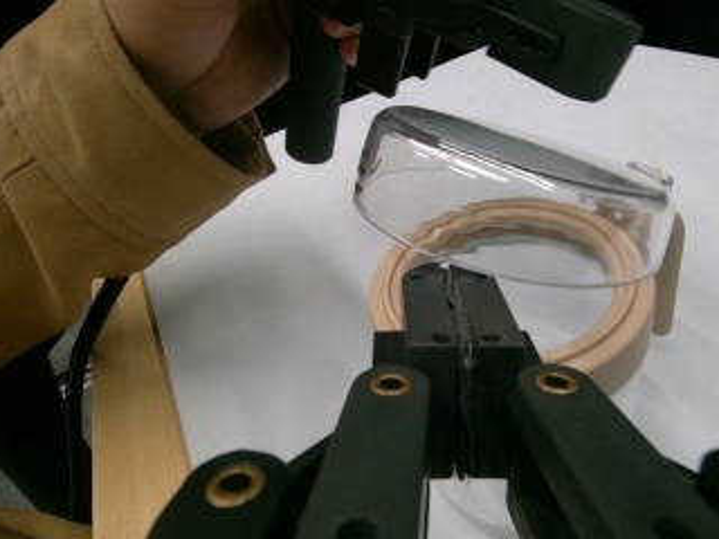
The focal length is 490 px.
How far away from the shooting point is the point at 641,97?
37.7 centimetres

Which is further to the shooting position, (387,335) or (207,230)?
(207,230)

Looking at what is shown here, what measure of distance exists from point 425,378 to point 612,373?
65 mm

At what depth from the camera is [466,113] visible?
0.433m

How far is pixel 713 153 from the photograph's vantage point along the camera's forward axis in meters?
0.298

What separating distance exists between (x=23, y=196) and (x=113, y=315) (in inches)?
5.77

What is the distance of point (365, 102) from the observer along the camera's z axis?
1.673 ft

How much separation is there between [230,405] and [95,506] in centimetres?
7.2

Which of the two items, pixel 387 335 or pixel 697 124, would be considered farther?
pixel 697 124

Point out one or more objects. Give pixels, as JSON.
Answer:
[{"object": "beige rim ring", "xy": [513, 284]}]

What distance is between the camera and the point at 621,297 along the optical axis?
12.2 centimetres

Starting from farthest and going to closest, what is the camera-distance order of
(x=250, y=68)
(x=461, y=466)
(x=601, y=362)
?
1. (x=250, y=68)
2. (x=601, y=362)
3. (x=461, y=466)

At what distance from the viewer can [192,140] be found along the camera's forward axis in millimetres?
201

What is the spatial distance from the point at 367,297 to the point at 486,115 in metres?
0.230

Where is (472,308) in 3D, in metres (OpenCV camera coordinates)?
(0.021, 0.007, 0.087)

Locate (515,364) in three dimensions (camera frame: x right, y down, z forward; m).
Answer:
(0.025, 0.015, 0.076)

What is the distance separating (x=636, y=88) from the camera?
0.392m

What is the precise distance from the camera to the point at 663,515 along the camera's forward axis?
45 mm
